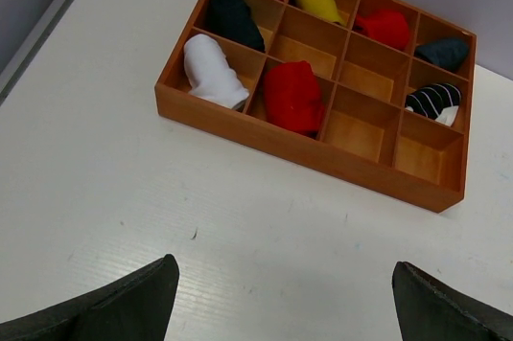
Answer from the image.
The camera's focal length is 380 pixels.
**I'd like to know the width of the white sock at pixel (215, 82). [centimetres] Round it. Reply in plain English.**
To grasp the white sock at pixel (215, 82), the gripper must open about 5cm.

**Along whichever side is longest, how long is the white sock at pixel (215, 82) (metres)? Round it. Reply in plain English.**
Judging from the image, the white sock at pixel (215, 82) is about 0.08m long.

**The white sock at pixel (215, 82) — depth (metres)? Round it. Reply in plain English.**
The white sock at pixel (215, 82) appears at a camera distance of 0.38m.

